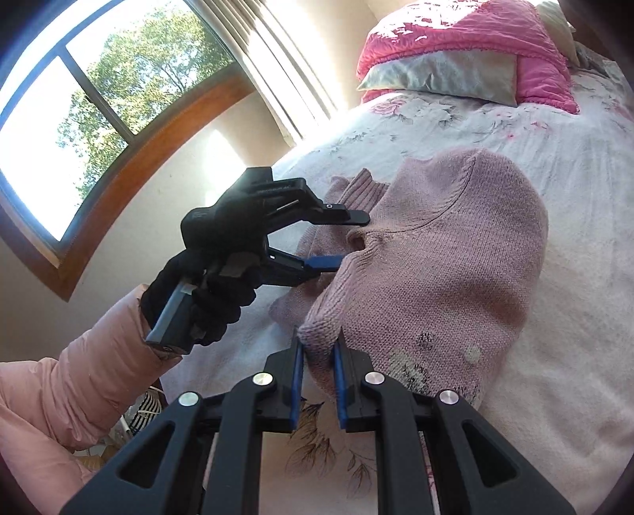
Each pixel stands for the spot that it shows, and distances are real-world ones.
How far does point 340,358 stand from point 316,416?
0.482ft

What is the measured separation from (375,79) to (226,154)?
30.04 inches

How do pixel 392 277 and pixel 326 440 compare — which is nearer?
pixel 392 277

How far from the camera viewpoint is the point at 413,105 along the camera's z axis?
1.494 ft

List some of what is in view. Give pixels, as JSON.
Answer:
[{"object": "pink quilt", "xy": [455, 35]}, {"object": "grey pillow", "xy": [439, 75]}, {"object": "floral bedspread", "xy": [574, 165]}, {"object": "pink padded sleeve", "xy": [79, 380]}]

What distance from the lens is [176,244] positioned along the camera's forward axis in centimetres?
106.9

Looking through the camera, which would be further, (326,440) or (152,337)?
(326,440)

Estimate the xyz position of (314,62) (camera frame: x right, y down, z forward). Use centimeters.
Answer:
(-1.5, -107.2, 92.0)

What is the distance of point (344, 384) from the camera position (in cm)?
7.8

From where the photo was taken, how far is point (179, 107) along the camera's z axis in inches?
31.23

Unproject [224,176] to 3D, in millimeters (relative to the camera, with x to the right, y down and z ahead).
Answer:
(-450, -450, 1057)

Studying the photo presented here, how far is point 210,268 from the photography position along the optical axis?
0.618 ft

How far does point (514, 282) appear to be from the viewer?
0.321 ft

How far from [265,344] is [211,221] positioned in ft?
0.499

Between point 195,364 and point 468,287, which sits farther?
point 195,364

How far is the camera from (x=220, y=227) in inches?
7.36

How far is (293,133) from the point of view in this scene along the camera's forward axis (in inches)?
40.20

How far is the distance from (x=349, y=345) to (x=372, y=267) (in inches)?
1.90
